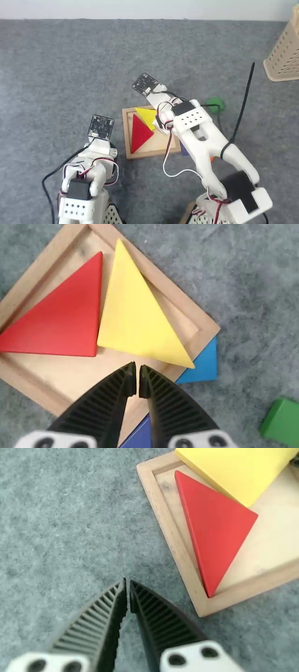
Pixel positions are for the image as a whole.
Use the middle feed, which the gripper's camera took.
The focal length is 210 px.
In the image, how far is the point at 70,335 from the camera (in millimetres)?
138

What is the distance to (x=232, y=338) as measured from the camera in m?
0.164

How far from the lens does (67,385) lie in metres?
0.151

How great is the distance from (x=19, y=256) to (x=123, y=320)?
79 millimetres

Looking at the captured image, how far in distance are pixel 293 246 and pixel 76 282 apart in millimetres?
161

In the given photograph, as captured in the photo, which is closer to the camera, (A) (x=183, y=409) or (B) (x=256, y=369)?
(A) (x=183, y=409)

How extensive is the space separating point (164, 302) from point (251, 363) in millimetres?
87

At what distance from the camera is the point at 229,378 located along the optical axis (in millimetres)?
168

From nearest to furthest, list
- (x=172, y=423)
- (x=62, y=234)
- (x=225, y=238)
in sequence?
(x=172, y=423)
(x=62, y=234)
(x=225, y=238)

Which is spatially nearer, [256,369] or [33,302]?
[33,302]

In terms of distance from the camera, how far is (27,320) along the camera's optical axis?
0.440ft

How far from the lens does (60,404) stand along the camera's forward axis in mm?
145

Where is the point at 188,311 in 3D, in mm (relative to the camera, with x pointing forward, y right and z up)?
(147, 28, 16)

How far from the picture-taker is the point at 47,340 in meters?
0.136

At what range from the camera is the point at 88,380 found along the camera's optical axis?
152 mm

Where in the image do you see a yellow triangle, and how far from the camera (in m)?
(133, 317), 0.143 m

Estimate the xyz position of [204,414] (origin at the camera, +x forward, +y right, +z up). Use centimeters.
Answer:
(8.7, 2.4, -3.3)

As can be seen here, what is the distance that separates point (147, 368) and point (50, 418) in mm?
89
